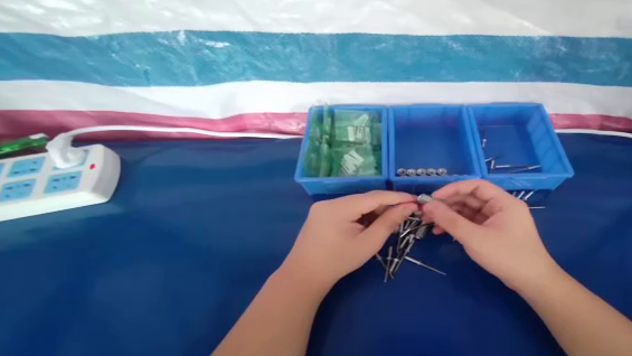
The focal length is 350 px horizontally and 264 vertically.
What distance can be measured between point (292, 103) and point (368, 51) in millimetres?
132

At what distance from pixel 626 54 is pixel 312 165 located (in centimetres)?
37.6

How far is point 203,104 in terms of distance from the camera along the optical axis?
1.522 feet

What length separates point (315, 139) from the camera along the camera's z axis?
16.33 inches

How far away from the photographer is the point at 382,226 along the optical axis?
1.010ft

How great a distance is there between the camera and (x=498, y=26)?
313 mm

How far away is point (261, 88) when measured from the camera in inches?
17.11

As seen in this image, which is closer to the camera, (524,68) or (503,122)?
(524,68)

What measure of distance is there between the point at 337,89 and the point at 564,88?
0.902 ft

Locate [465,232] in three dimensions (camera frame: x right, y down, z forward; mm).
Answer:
(120, 59, 267)

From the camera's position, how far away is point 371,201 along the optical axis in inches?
11.97

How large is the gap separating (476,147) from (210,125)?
0.337 m

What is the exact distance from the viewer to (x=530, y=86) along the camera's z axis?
37.8cm

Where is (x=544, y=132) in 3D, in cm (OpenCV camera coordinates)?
(27.0, -7.4, 37.1)

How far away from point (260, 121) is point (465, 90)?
0.883 feet

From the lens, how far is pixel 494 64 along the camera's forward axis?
1.166 ft

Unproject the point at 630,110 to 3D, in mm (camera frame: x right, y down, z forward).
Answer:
(401, -118, 372)

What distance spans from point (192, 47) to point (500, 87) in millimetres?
337

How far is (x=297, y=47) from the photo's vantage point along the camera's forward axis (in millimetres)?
377
